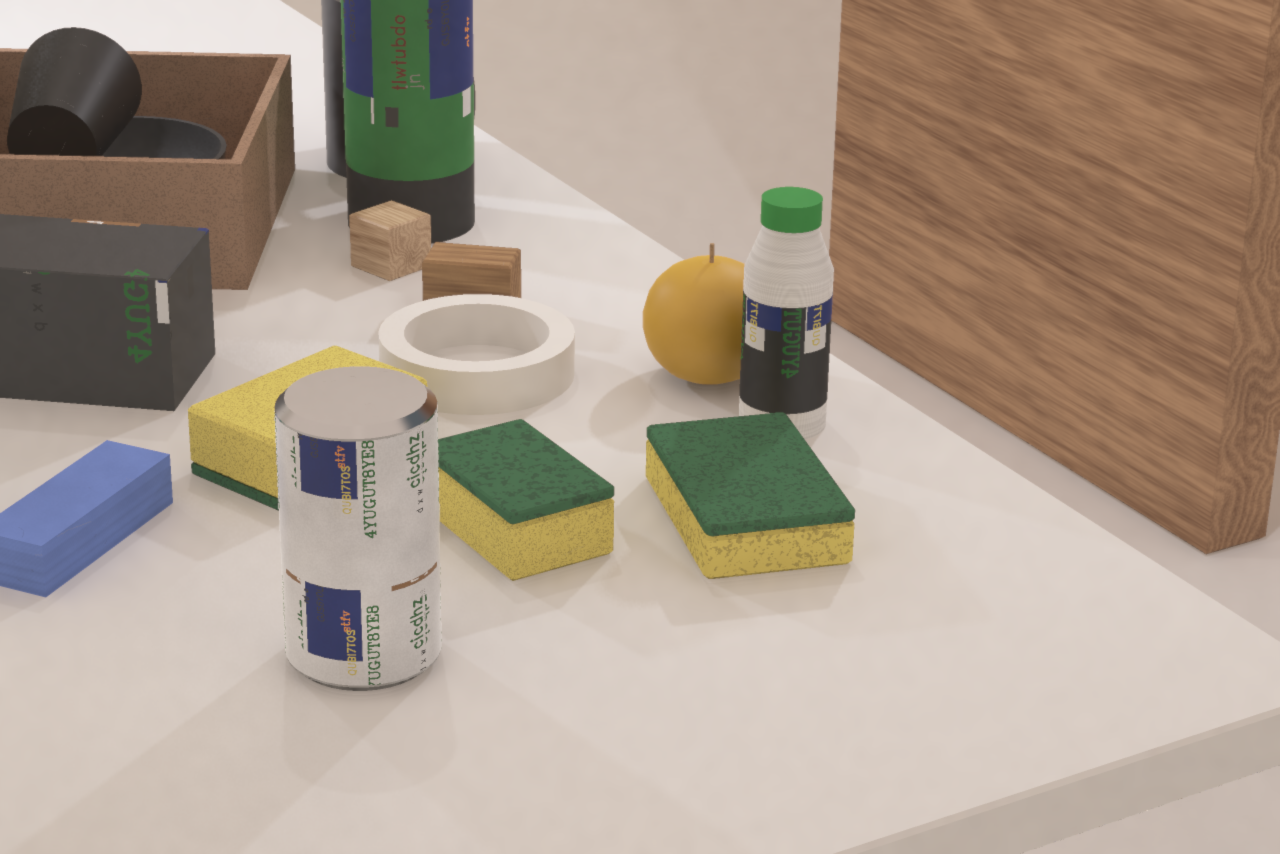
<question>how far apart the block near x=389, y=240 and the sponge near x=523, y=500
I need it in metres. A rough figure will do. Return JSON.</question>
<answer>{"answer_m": 0.4}</answer>
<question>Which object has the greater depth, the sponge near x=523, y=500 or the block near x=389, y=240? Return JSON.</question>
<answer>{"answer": "block"}</answer>
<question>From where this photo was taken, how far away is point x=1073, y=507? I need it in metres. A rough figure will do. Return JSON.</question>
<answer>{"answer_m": 2.7}</answer>
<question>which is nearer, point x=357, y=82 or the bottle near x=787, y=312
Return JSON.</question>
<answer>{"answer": "bottle near x=787, y=312"}</answer>
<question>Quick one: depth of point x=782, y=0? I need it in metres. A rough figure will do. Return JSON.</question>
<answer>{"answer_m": 4.3}</answer>
